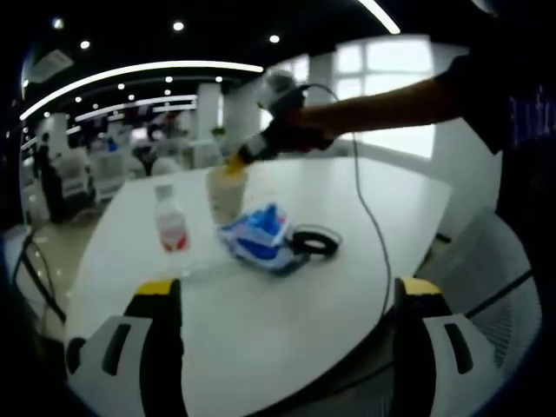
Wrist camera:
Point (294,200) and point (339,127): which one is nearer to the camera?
point (339,127)

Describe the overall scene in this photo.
A white table stands in a bright indoor space with a dark ceiling and strips of white light. On it are a clear bottle with a red label, a blue and white soft package, a black ring-shaped item and a pale cup-like container. An arm reaches in from the right holding a dark device with a cable, and chairs and other furniture are blurred in the background.

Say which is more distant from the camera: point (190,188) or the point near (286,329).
point (190,188)

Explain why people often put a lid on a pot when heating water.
A lid traps heat and steam, so the water boils sooner and uses less energy.

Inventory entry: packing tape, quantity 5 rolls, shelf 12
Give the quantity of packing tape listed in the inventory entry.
The entry lists 5 rolls of packing tape.

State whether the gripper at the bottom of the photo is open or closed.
It is open.

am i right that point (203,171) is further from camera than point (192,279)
Yes.

